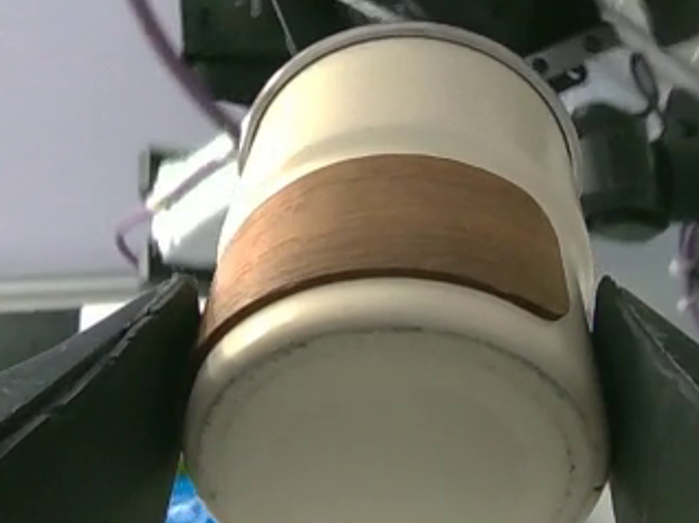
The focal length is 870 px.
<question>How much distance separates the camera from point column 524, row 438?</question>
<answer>It's 4.8 inches away.</answer>
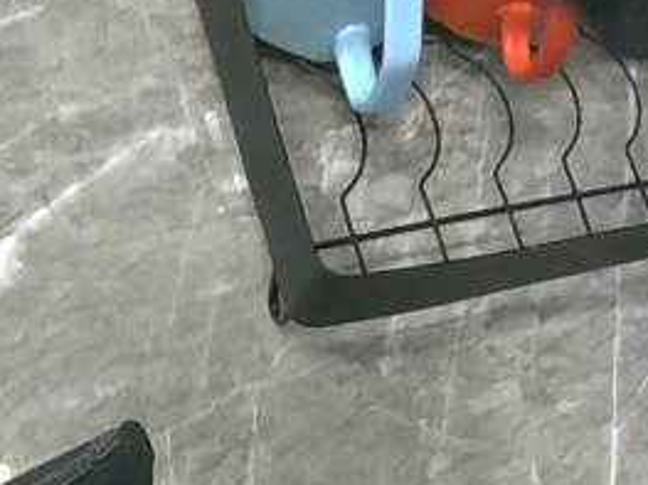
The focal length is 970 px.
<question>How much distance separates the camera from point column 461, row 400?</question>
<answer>It's 15.5 inches away.</answer>
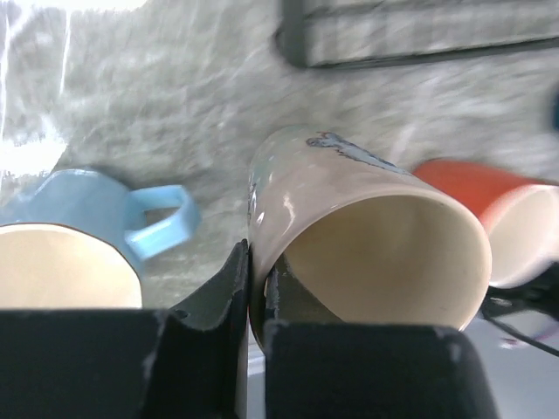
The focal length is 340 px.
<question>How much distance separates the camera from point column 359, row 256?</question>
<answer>It's 7.4 inches away.</answer>
